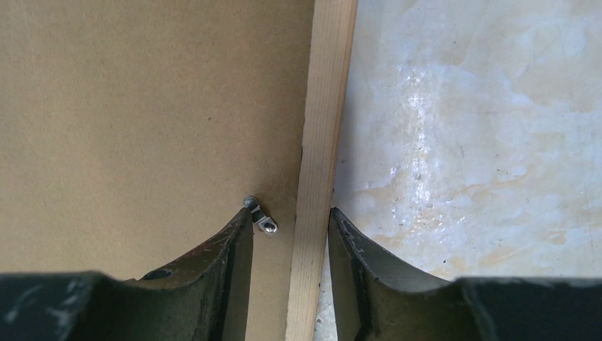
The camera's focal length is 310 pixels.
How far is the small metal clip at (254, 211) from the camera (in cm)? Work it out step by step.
Real span ≈ 2.4 cm
Edge pixels: (244, 198), (273, 234)
Span in the image = √((273 - 244)² + (234 - 198)²) = 46 px
Depth = focal length × real span / span in the image = 310 × 2.4 / 46 = 16.2 cm
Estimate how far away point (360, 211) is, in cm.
15.4
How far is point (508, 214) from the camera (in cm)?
14.6
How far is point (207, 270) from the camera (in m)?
0.076
